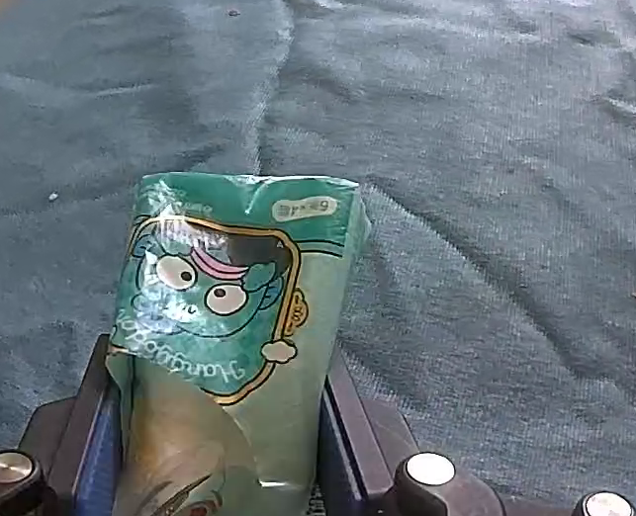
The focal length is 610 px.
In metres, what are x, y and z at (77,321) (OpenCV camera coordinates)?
(-0.076, 0.022, 0.184)

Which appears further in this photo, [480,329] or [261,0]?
[261,0]

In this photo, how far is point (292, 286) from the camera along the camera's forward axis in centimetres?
11.4

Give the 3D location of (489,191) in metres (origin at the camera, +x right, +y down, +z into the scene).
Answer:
(0.060, -0.022, 0.203)

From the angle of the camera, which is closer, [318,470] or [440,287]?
[318,470]

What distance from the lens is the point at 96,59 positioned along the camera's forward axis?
27.5 centimetres

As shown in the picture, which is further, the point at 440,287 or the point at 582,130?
the point at 582,130

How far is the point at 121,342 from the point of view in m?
0.105

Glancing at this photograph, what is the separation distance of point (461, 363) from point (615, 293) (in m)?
0.056

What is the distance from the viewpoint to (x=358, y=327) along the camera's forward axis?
17.6 centimetres

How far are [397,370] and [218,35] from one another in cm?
19.0

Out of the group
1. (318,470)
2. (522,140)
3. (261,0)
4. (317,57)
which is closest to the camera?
(318,470)

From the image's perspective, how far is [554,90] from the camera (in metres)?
0.232

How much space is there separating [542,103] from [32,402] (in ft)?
0.707

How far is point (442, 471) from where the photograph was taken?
0.272ft

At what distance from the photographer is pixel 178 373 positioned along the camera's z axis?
0.338 feet

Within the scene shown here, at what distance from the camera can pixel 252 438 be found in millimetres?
98

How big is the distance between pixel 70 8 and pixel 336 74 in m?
0.181

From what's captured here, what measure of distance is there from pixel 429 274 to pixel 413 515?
0.113 m

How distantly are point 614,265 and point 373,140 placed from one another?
99 mm

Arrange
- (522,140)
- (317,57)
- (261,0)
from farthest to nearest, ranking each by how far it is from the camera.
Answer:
(261,0)
(317,57)
(522,140)

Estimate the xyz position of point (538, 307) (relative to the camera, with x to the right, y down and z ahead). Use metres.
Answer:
(0.067, 0.016, 0.174)

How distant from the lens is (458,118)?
226 mm
